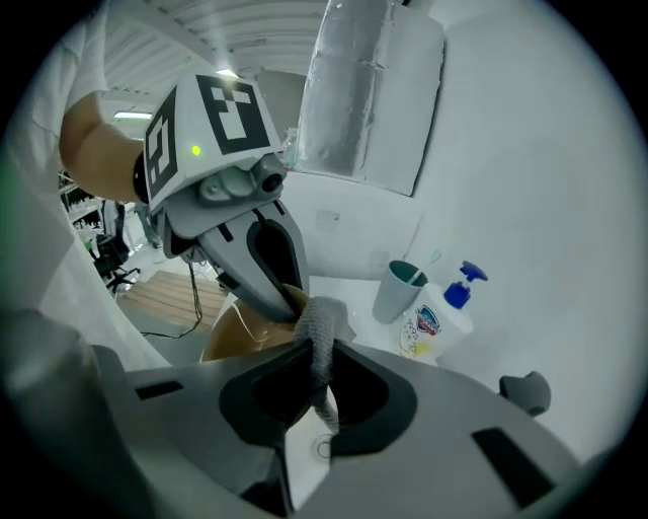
viewer distance to the spot at pixel [419, 350] - 0.191 m.
the spot at pixel [434, 147] or the cloth @ [321, 316] farther away - The spot at pixel [434, 147].
dist the spot at pixel [434, 147] to the cloth @ [321, 316] - 0.526 m.
depth reading for the spot at pixel [231, 263] - 0.090 m.
